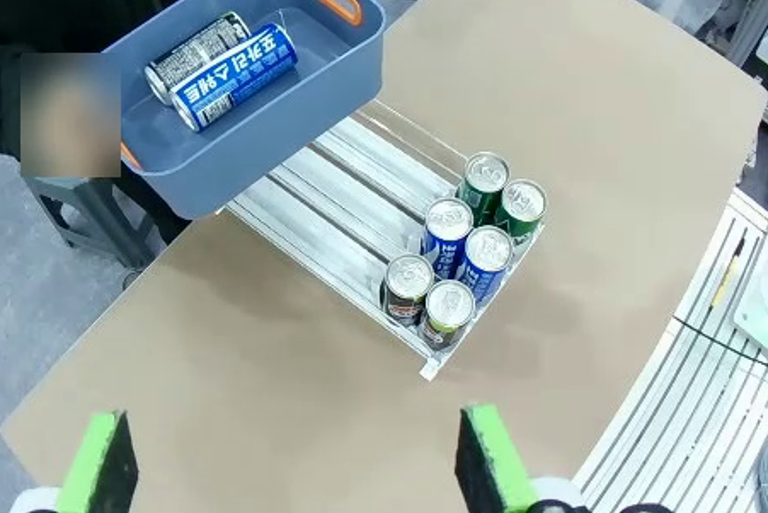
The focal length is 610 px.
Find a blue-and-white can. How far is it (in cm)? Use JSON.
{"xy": [234, 82], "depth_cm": 60.0}
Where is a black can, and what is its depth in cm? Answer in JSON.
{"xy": [196, 58], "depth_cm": 61.4}
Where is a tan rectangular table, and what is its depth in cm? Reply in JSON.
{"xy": [261, 380], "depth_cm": 73.6}
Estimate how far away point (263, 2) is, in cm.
66.9
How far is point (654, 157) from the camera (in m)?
0.800
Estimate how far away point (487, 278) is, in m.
0.635
